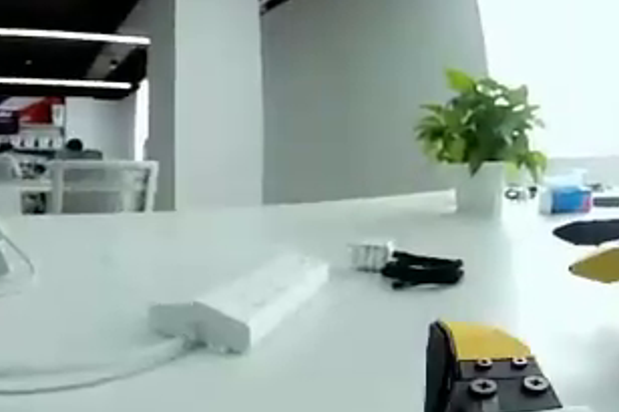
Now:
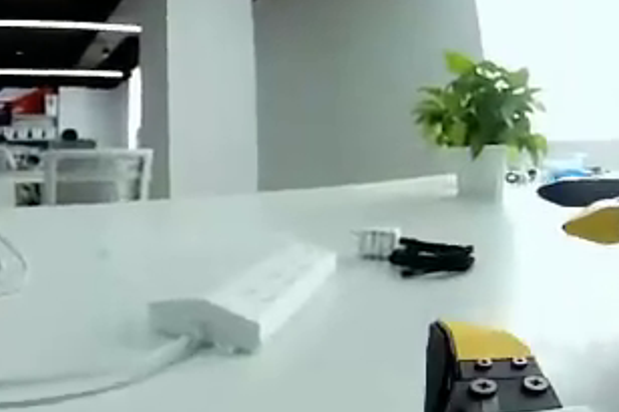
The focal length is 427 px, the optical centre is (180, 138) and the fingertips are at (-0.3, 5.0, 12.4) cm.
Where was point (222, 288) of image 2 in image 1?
[216, 293]
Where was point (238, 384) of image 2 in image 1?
[232, 382]
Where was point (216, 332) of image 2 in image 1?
[208, 333]
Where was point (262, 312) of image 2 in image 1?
[252, 316]
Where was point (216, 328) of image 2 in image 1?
[208, 329]
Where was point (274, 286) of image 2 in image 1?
[266, 293]
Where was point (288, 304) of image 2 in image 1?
[279, 310]
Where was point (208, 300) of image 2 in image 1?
[202, 303]
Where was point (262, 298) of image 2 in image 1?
[253, 303]
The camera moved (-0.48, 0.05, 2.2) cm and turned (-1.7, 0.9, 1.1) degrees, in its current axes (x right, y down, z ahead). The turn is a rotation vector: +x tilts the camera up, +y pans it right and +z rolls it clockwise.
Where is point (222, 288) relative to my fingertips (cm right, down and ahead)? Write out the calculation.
Same point in image 1: (216, 293)
Lens distortion: too large to triangulate
Estimated depth ≈ 31.4 cm
Right of the camera ≈ 3.2 cm
Down from the camera ≈ 11.6 cm
From the fingertips = (right, down, depth) - fingertips = (3.2, 11.6, 31.4) - (-0.3, 5.0, 12.4) = (3.5, 6.6, 19.0) cm
Between the fingers? no
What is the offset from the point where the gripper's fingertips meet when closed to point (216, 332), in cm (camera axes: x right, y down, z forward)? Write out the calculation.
Same point in image 1: (208, 333)
Lens distortion: too large to triangulate
Estimated depth ≈ 27.2 cm
Right of the camera ≈ 2.5 cm
Down from the camera ≈ 13.4 cm
From the fingertips = (right, down, depth) - fingertips = (2.5, 13.4, 27.2) - (-0.3, 5.0, 12.4) = (2.8, 8.4, 14.8) cm
Between the fingers? no
